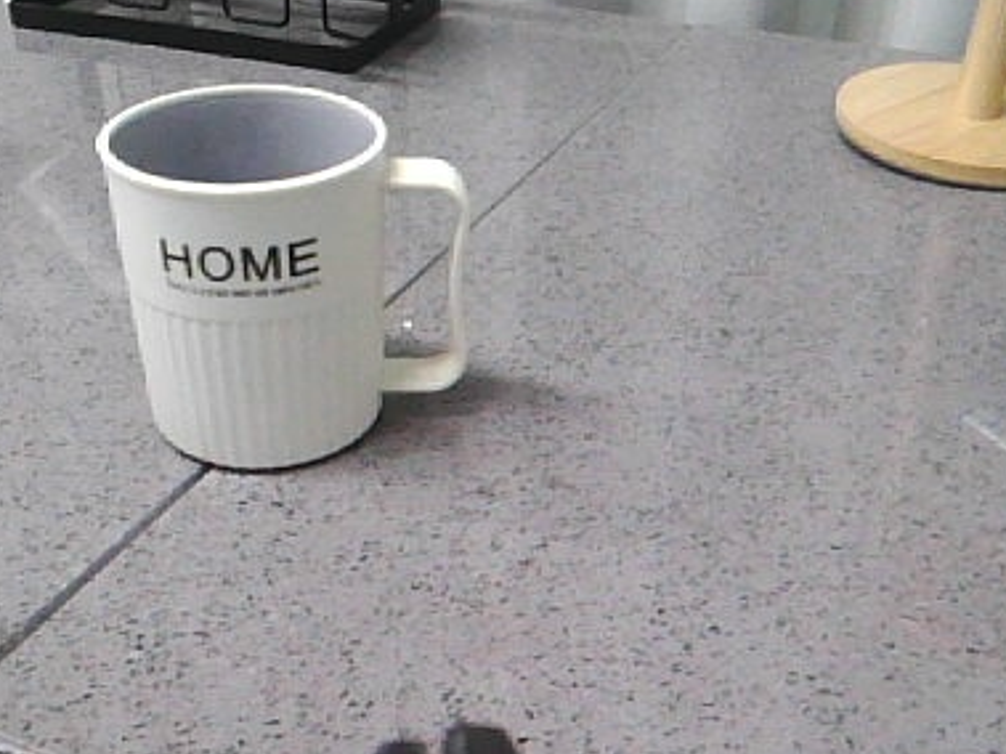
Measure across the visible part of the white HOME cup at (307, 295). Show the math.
Actual size: about 11.3 cm
Opposite edges: (264, 86), (339, 447)
Size in pixels = sqrt((339 - 264)^2 + (447 - 86)^2) = 369 px
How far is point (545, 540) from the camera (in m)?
0.379
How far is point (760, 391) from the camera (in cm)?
44.3
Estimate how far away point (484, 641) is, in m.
0.345
